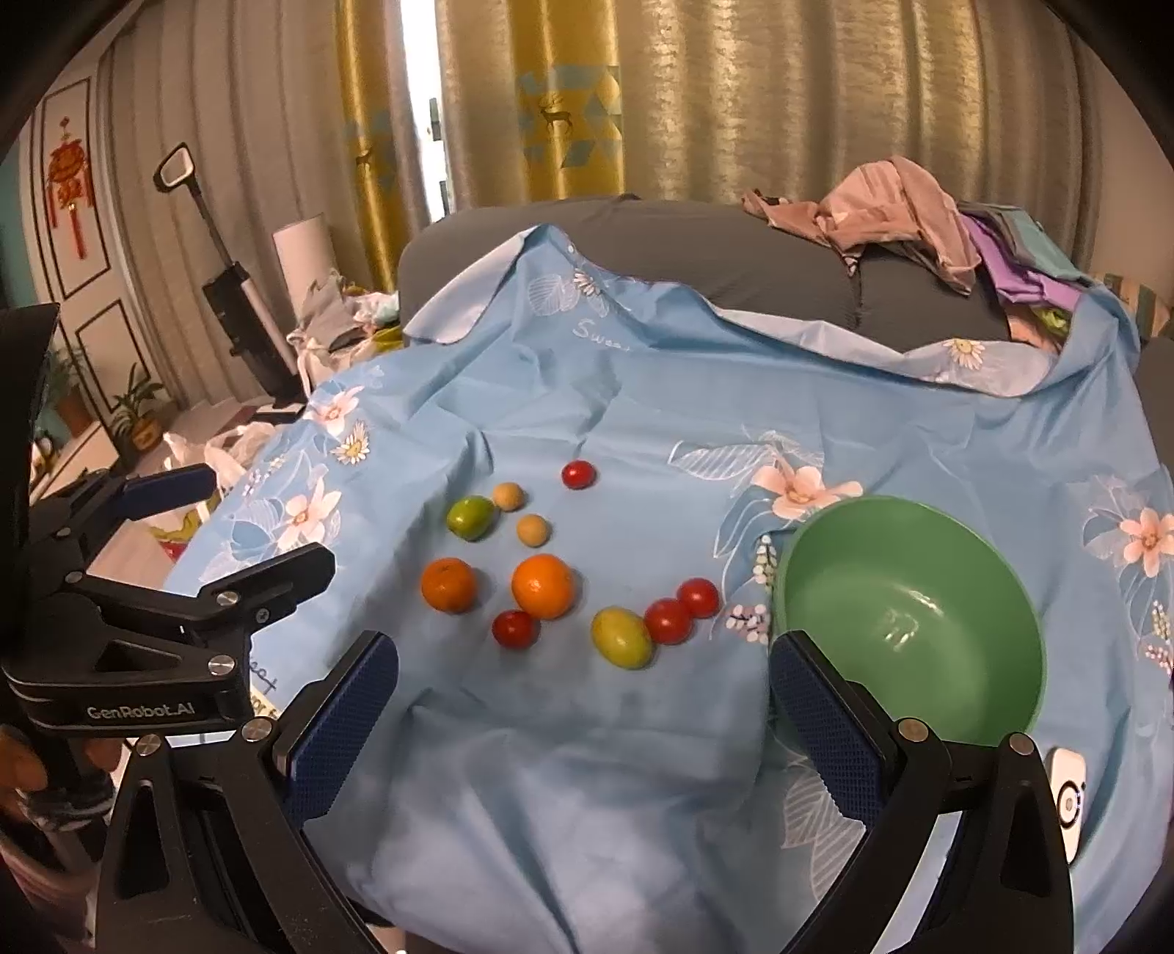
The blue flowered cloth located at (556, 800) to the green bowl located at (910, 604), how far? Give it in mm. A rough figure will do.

289 millimeters

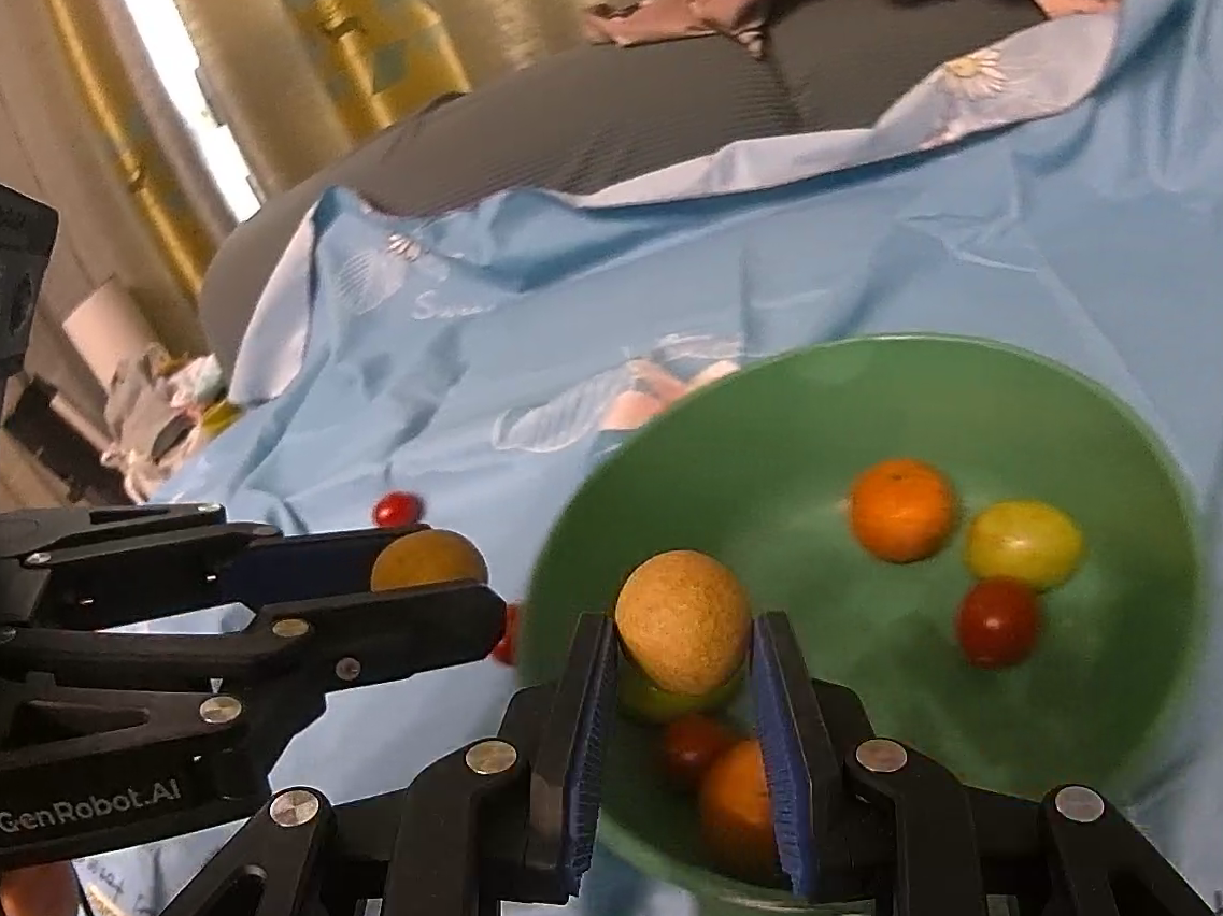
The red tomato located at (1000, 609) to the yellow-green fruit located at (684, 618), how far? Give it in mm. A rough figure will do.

137 millimeters

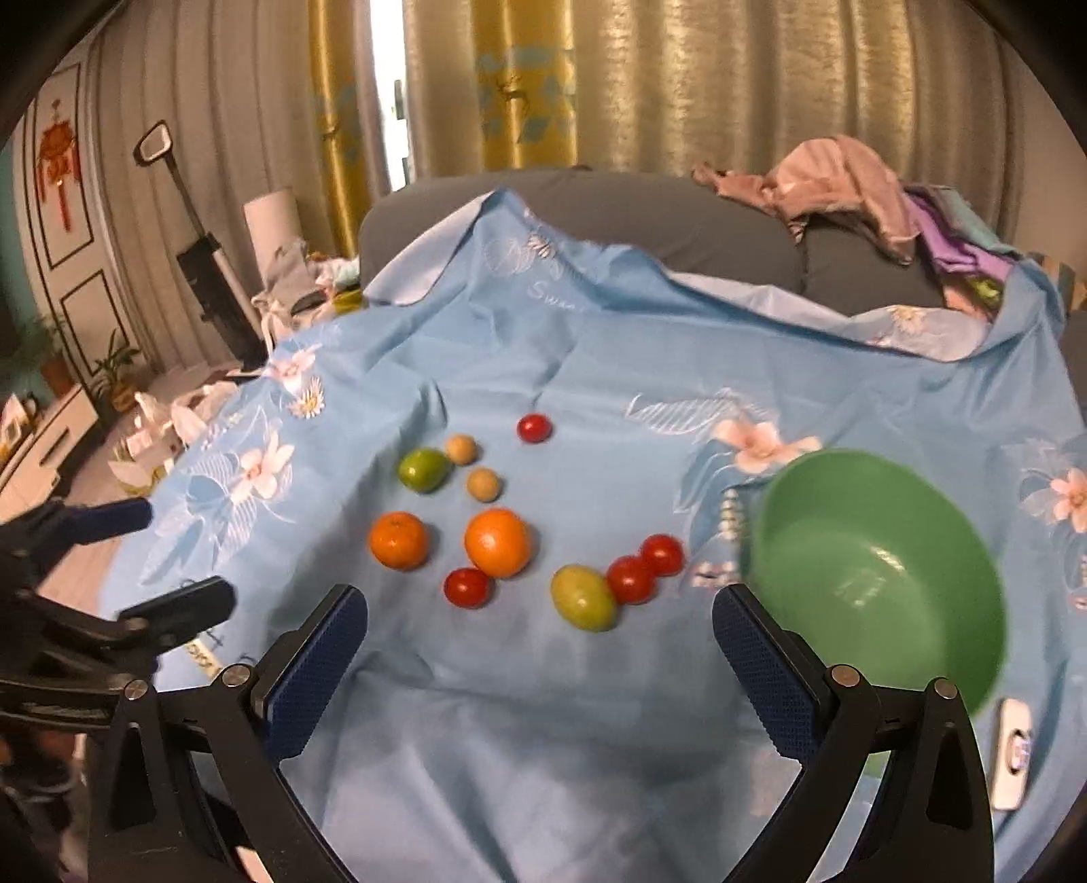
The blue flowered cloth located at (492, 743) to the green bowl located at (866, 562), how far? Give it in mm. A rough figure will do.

287 millimeters

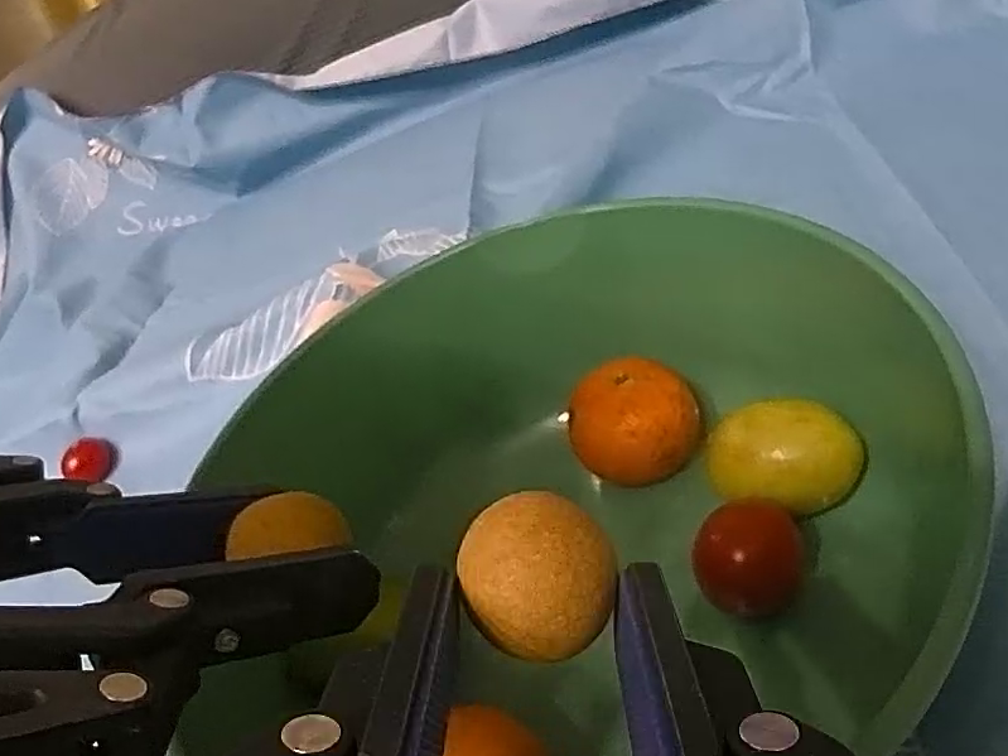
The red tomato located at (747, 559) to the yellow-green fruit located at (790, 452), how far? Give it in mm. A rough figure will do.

34 millimeters

